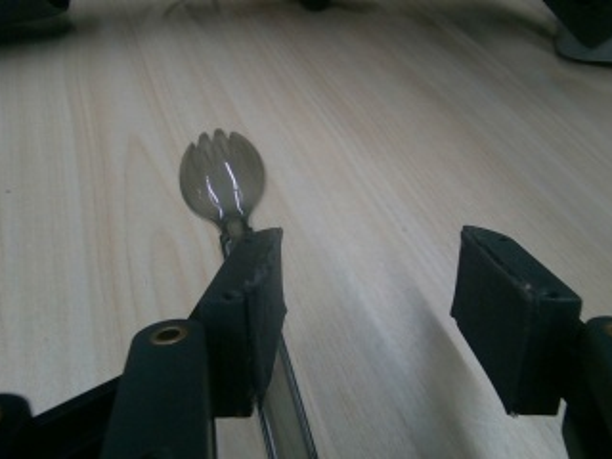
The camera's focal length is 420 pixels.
Figure out whether pixel (538, 356) or pixel (2, 253) is nearer the camera.
Pixel (538, 356).
Find the spork and give the pixel.
(222, 182)
Depth of pixel (280, 431) from the viewer?
About 107 mm.
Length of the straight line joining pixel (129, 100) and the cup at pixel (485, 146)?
The camera can't see the cup from here.
